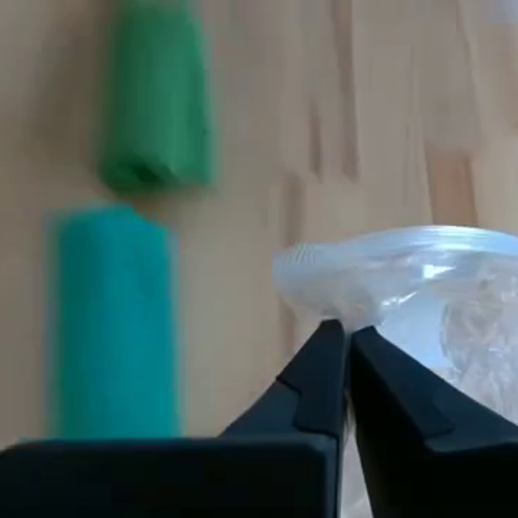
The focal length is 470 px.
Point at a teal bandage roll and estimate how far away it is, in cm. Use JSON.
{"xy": [114, 386], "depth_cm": 18.3}
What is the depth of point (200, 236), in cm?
23.0
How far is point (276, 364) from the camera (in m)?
0.216
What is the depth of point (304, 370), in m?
0.079
